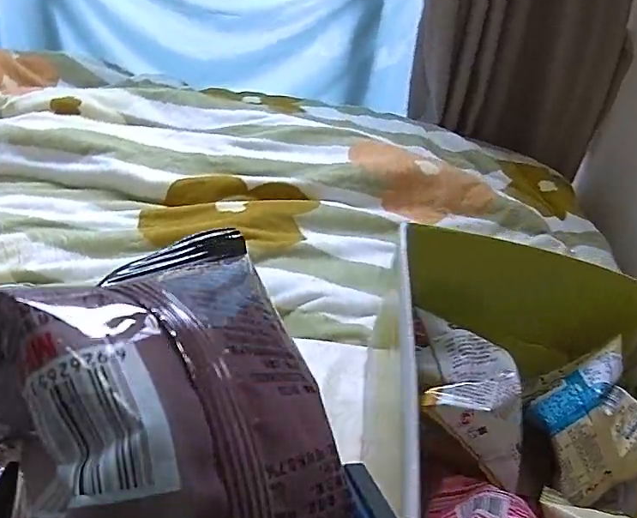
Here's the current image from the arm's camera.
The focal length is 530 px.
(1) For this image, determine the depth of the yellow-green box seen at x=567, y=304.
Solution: Maybe 39.5 cm.
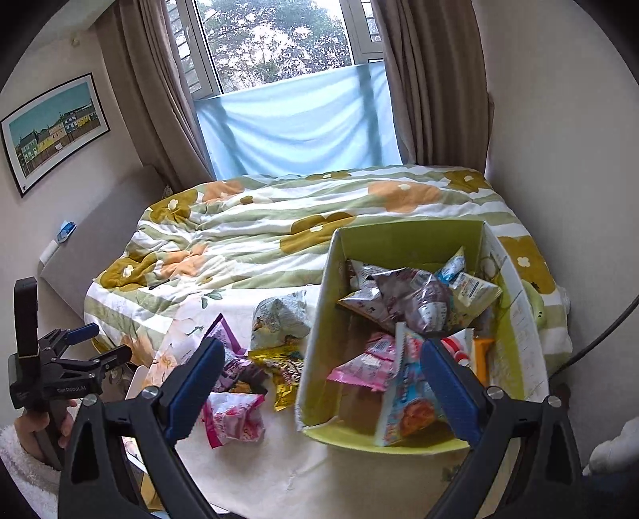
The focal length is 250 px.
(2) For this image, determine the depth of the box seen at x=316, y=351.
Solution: Maybe 25.4 cm.
